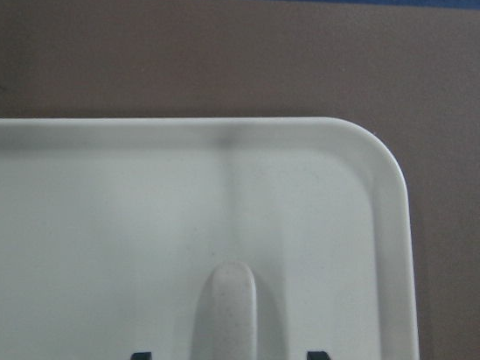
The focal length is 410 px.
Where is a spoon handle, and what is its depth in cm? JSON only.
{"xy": [224, 307], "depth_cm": 16.1}
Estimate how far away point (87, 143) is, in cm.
17.0
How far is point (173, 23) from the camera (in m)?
0.183
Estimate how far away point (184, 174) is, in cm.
17.2
